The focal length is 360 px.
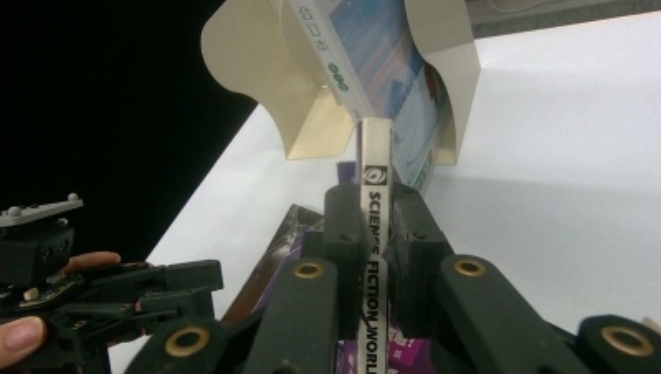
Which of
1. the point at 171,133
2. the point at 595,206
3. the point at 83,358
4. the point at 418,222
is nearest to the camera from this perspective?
the point at 418,222

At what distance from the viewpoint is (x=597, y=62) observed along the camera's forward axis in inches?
12.39

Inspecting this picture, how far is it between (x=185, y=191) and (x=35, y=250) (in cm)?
120.3

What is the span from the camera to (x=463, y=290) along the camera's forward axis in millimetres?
63

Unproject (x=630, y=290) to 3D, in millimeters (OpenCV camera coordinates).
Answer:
(178, 61, 208)

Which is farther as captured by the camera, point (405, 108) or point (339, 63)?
point (405, 108)

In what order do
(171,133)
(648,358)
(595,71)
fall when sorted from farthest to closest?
(171,133), (595,71), (648,358)

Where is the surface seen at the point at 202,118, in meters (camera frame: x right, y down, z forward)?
(-0.487, -0.261, 1.375)

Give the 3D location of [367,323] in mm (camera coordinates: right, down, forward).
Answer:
(10, 35, 92)

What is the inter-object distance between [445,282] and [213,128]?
1459 mm

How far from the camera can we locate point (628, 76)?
291 mm

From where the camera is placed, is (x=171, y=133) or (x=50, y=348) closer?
(x=50, y=348)

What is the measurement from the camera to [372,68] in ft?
0.728

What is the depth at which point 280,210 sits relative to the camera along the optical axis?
1.319ft

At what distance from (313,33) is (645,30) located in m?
0.315

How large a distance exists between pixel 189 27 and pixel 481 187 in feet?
4.246

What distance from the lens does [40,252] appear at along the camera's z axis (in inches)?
8.83

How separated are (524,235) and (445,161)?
99mm

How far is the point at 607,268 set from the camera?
0.220 meters

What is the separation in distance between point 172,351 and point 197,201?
47.0 cm

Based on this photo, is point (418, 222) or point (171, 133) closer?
point (418, 222)

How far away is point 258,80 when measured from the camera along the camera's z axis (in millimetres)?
422

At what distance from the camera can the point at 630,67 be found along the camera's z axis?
0.296m
